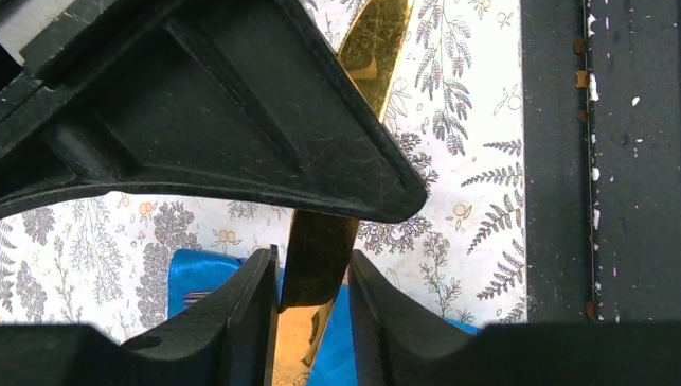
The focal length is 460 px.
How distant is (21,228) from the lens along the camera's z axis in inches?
19.68

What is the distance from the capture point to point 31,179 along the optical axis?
10.9 centimetres

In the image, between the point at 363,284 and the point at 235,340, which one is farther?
the point at 363,284

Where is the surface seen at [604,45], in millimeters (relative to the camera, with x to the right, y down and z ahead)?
(146, -82, 258)

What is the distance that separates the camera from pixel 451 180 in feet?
0.976

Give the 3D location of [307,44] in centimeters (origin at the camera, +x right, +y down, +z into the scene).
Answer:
(-0.7, -3.3, 10.0)

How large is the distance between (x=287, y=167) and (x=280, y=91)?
19mm

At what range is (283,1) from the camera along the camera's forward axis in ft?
0.301

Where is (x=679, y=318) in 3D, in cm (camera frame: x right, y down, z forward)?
(18.1, 6.7, 25.1)

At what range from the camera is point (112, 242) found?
0.435 m

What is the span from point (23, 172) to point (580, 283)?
282 millimetres

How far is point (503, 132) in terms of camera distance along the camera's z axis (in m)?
0.283

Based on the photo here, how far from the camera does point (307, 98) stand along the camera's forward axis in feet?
0.363

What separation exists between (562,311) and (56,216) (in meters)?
0.481

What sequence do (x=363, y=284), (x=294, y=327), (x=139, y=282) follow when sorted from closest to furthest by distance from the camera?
(x=363, y=284) → (x=294, y=327) → (x=139, y=282)

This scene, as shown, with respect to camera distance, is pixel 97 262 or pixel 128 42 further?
pixel 97 262

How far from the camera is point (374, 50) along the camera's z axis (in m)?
0.123

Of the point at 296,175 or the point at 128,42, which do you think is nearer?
the point at 128,42

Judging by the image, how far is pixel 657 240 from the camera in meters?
0.253

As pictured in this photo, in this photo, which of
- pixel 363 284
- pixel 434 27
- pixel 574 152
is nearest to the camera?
pixel 363 284

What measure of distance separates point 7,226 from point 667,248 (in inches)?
24.60

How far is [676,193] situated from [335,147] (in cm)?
22.3
